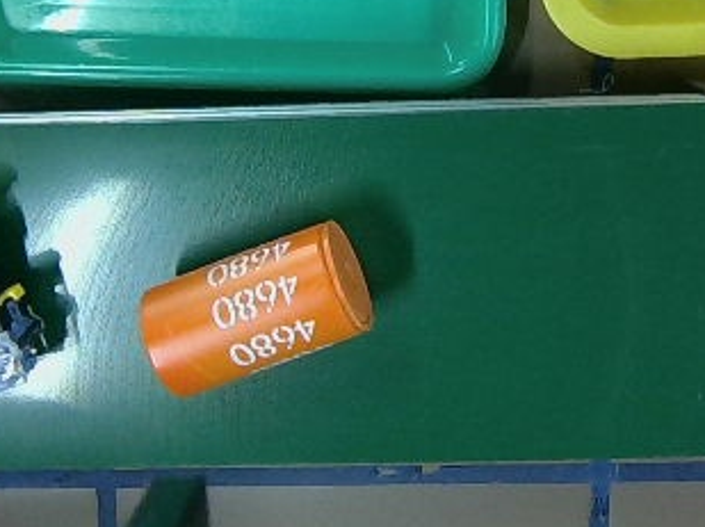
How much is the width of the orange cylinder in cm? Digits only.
4.4
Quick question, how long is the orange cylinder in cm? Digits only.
8.8
